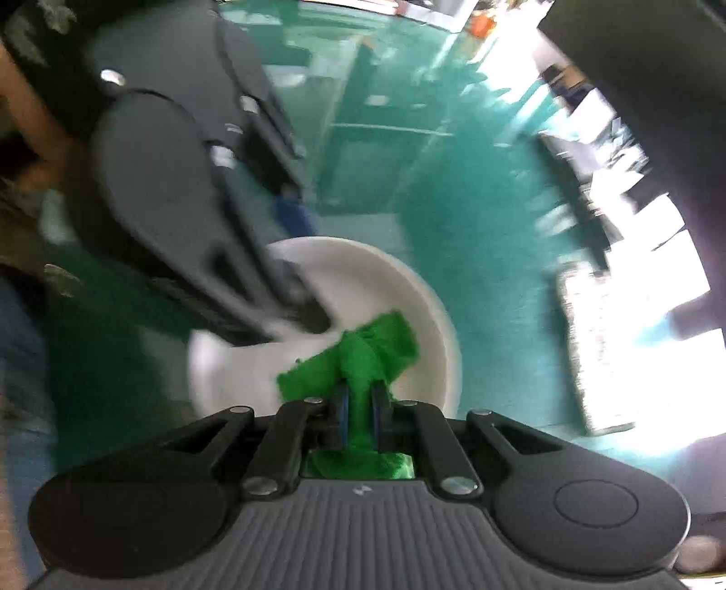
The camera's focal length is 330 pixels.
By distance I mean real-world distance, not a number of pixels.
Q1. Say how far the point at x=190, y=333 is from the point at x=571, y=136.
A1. 57.7 cm

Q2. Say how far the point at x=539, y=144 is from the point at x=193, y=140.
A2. 44.0 cm

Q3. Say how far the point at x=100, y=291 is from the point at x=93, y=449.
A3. 10.1 cm

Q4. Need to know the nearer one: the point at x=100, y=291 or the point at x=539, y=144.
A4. the point at x=100, y=291

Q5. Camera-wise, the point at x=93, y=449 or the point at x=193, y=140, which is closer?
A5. the point at x=193, y=140

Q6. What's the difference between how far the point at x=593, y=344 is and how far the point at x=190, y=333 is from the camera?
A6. 7.9 cm

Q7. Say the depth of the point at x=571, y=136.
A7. 41.4 cm

